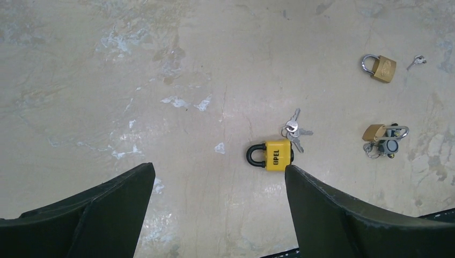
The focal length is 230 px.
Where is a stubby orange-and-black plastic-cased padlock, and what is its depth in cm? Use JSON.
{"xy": [277, 148], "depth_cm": 33.1}
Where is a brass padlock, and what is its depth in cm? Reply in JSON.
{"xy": [383, 71], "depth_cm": 37.0}
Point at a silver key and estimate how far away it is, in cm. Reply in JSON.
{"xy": [294, 140], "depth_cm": 36.3}
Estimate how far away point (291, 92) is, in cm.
36.2
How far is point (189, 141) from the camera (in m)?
0.343
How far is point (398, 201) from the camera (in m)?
0.387
